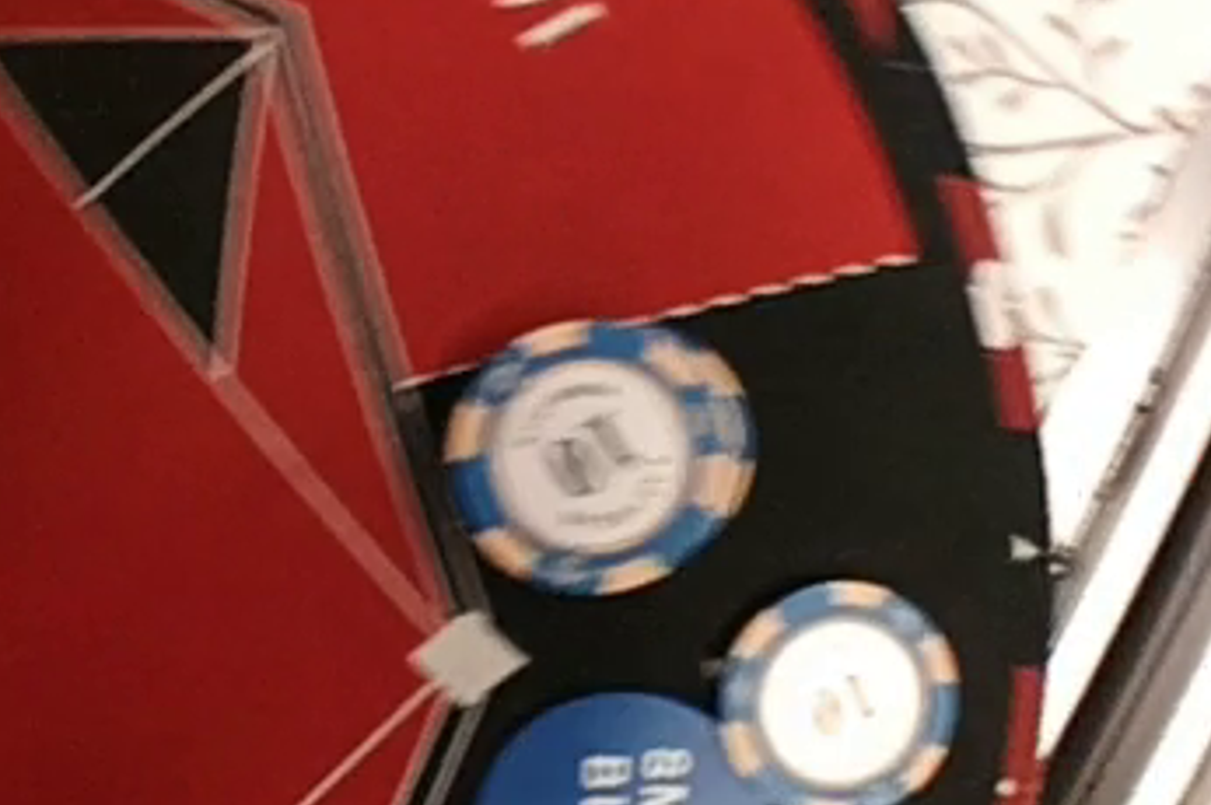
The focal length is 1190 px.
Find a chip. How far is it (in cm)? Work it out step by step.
Location: (838, 708)
Opposite edges: (722, 703), (957, 703)
Apparent size = 957 − 722 = 235 px
Real size ≈ 4.0 cm
Depth = focal length × real size ÷ apparent size = 1190 × 4.0 ÷ 235 = 20.3 cm
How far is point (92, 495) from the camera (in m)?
0.175
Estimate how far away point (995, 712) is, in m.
0.202
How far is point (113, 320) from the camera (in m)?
0.177
